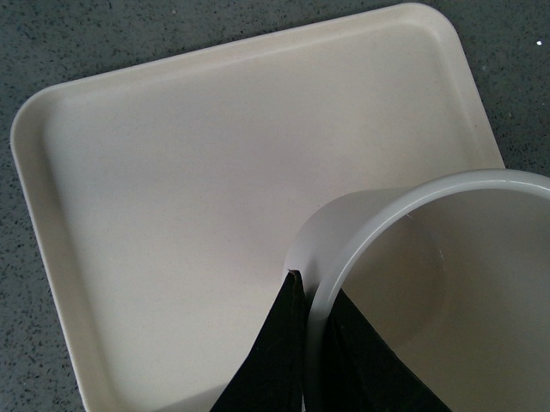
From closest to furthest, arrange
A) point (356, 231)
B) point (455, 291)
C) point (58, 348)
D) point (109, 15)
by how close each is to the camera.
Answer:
point (356, 231), point (455, 291), point (58, 348), point (109, 15)

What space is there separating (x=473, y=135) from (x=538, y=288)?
155mm

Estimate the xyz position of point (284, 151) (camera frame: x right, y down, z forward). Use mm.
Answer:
(7, -40, 231)

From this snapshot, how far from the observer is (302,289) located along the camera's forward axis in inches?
3.46

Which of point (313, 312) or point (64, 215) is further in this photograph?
point (64, 215)

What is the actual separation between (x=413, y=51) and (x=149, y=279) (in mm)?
244

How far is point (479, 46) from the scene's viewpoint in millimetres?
257

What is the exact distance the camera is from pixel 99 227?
0.212m

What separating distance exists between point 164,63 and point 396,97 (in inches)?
6.36

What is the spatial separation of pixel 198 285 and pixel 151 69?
142 millimetres

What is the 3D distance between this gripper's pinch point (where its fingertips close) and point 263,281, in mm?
121

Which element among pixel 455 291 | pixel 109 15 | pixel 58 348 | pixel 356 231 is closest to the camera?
pixel 356 231

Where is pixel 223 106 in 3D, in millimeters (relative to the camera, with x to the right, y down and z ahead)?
(-34, -71, 230)

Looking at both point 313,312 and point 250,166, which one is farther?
point 250,166

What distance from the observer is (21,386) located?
0.195m

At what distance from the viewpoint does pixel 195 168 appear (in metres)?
0.223

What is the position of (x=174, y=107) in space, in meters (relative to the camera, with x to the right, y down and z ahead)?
(-0.066, -0.069, 0.226)

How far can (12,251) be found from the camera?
0.203m

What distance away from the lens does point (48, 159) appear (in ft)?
0.696

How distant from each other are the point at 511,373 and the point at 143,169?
213mm

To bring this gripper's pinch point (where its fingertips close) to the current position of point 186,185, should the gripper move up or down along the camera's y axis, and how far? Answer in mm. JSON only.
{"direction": "up", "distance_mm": 38}

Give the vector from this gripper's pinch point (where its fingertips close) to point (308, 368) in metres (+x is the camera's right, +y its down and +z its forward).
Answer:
(-0.001, 0.015, -0.023)

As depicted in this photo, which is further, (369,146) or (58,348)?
(369,146)

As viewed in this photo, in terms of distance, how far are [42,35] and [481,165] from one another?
30.9cm

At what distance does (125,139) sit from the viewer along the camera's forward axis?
22.0cm

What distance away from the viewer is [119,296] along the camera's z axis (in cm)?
20.8

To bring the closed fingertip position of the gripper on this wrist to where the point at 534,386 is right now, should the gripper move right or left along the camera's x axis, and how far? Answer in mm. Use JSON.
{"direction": "right", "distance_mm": 78}
